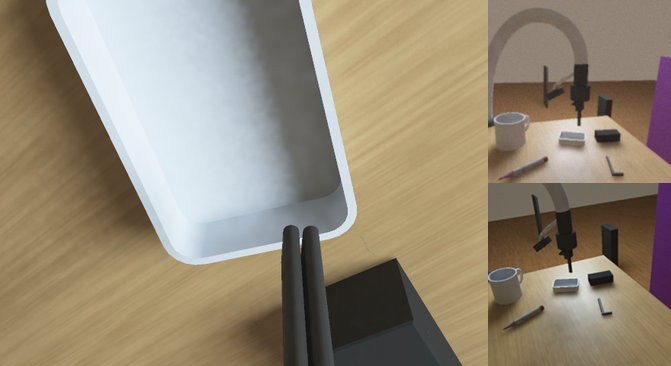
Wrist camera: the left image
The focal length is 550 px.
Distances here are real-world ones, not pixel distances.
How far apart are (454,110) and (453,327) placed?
0.308 ft

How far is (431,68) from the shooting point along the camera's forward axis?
0.151m

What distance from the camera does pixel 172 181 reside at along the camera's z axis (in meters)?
0.171

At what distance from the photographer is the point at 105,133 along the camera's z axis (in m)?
0.166

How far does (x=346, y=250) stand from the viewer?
0.188 meters

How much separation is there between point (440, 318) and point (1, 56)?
17.3cm

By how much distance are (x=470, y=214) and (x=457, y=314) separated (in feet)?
0.154

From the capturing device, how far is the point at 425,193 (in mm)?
174

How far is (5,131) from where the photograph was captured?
16.7cm

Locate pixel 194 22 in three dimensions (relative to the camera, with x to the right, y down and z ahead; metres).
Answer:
(-0.013, -0.042, 0.143)

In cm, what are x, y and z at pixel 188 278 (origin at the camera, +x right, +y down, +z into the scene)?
(-2.0, 3.4, 19.9)

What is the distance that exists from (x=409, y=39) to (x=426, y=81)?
0.53 inches

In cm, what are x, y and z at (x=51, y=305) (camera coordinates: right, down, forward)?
(-7.2, 4.6, 20.9)

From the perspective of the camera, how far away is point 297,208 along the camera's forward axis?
172mm

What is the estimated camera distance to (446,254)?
0.188 meters

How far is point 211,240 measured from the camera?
0.562 ft
